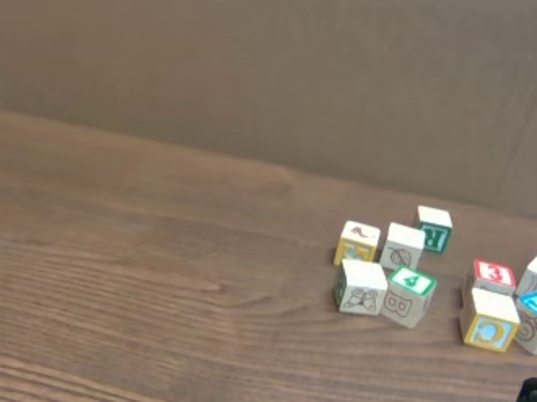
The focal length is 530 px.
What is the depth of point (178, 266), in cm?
42.7
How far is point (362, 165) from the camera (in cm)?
62.8
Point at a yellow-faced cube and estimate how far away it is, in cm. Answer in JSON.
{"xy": [488, 319], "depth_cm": 37.2}
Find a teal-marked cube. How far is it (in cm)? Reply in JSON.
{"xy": [433, 222], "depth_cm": 48.2}
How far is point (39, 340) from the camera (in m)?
0.336
